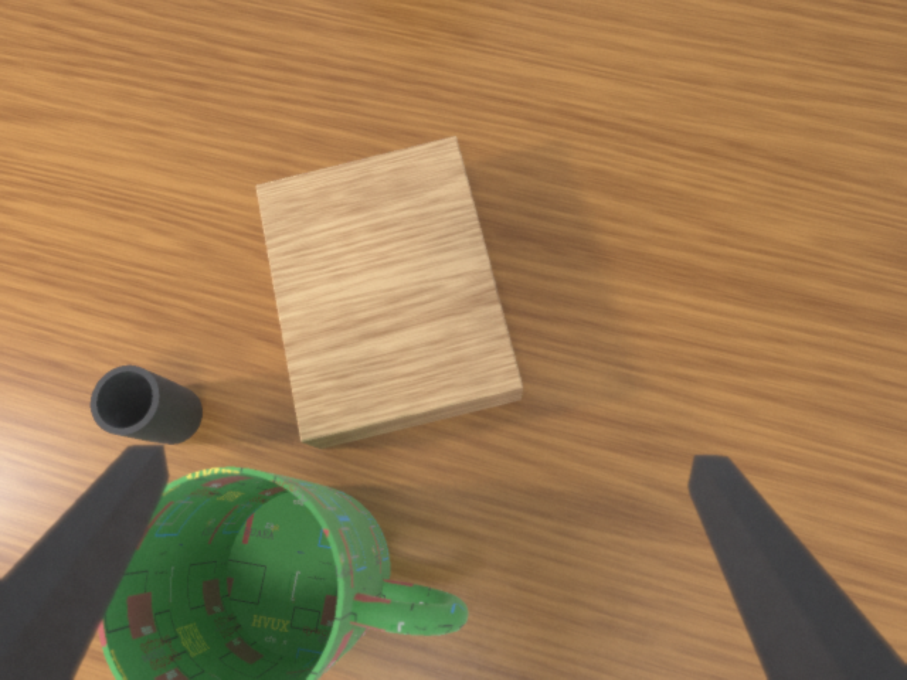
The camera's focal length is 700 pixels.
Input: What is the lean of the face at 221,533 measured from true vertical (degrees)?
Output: 1°.
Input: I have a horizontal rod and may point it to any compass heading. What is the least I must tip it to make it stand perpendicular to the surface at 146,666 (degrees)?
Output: 0°.
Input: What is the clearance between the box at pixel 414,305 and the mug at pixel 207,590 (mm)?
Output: 16 mm.
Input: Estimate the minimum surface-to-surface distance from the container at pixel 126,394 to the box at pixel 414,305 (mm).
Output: 53 mm.
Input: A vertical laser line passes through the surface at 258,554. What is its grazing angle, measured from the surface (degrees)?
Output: 90°.
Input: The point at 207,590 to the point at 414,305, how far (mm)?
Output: 152 mm.
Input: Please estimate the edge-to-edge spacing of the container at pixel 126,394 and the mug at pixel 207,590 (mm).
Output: 46 mm.
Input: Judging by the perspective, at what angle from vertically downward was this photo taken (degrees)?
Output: 15°.
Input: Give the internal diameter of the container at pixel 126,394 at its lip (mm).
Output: 25 mm.
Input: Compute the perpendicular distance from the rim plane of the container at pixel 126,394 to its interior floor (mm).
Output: 45 mm.
